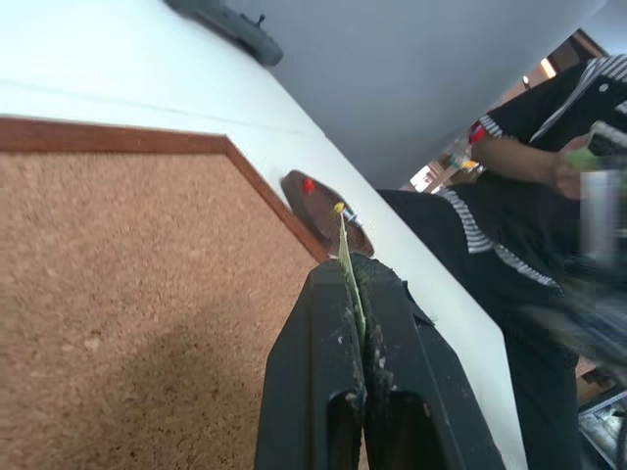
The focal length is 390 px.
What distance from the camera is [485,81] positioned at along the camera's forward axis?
866 millimetres

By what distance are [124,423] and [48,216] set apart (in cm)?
7.8

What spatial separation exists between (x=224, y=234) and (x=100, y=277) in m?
0.079

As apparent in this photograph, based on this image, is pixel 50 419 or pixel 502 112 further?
pixel 502 112

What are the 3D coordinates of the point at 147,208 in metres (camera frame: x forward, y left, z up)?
(0.176, 0.076, 0.013)

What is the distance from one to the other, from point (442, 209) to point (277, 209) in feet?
2.361

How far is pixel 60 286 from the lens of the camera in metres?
0.121

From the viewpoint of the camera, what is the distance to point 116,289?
5.34 inches

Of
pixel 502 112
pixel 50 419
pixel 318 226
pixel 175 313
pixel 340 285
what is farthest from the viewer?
pixel 502 112

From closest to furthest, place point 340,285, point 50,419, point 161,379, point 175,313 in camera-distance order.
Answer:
point 340,285, point 50,419, point 161,379, point 175,313

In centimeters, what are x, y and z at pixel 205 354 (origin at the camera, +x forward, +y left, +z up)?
(14.4, 4.1, -4.4)

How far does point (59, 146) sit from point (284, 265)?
0.127m

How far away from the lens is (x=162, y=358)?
0.426ft

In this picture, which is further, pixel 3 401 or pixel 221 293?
pixel 221 293

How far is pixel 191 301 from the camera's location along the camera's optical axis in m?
0.157

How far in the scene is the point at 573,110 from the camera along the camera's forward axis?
0.824 m

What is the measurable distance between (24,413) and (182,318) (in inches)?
2.35

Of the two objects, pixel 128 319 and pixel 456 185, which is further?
pixel 456 185

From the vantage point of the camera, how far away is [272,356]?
63mm

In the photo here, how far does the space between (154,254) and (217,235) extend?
4.5 cm

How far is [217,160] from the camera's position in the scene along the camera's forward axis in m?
0.259

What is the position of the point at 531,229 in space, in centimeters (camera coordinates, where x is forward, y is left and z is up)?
(86.6, -49.6, 1.7)

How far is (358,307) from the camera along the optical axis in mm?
72
